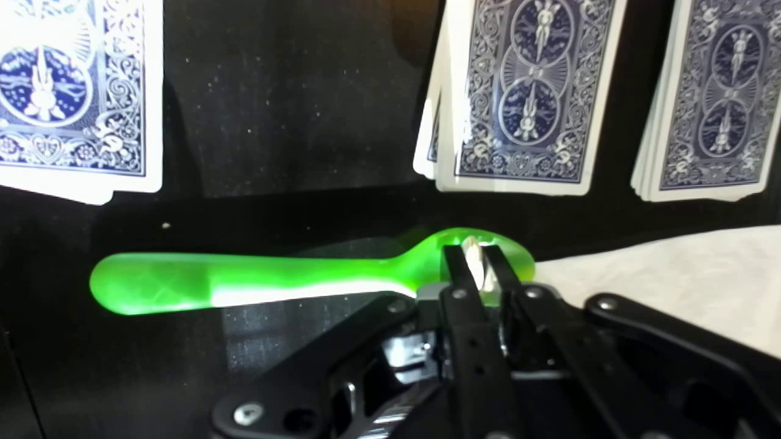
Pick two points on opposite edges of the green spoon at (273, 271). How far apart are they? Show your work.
Real span ≈ 16.0 cm
Opposite edges: (90, 276), (535, 265)
Apparent span = √((535 - 90)² + (276 - 265)²) = 445 px
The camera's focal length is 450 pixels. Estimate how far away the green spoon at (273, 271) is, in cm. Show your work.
Depth = focal length · real span / apparent span = 450 · 16.0 / 445 = 16.2 cm
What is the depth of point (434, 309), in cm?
12.8
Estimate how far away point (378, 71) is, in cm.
15.6
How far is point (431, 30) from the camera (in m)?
0.156
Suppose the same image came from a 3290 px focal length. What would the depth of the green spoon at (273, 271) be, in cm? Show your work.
Depth = focal length · real span / apparent span = 3290 · 16.0 / 445 = 118.3 cm
